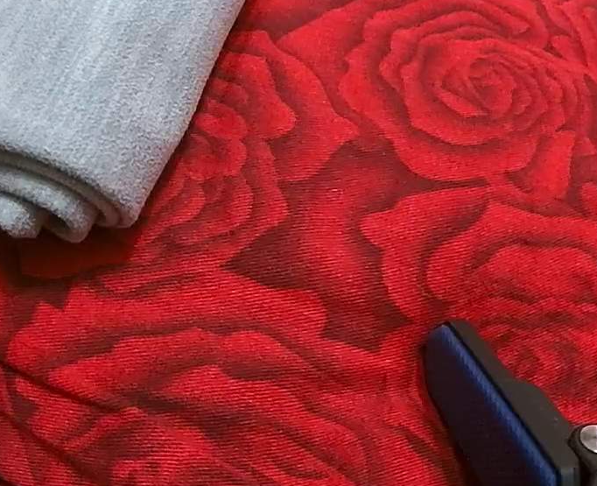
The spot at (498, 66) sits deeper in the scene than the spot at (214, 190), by 2.7 cm.
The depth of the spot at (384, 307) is 11.1 cm.
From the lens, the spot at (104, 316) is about 10.6 cm away.
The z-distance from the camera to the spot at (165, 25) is 11.4 cm.
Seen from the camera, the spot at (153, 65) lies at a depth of 11.0 cm.
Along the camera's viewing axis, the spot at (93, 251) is 11.3 cm out.
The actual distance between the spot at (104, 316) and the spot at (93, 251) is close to 1.6 cm.
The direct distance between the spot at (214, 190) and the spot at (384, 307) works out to 4.7 cm.
